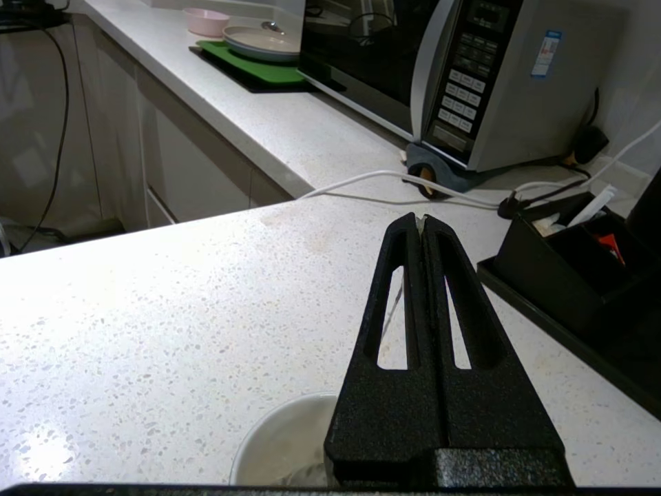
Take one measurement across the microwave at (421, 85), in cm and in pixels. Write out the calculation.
Actual size ≈ 53.0 cm
Edge pixels: (315, 85), (598, 85)
Apparent size = 598 - 315 = 283 px
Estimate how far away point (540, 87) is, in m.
0.691
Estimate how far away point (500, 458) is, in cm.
6.3
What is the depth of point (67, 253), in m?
0.403
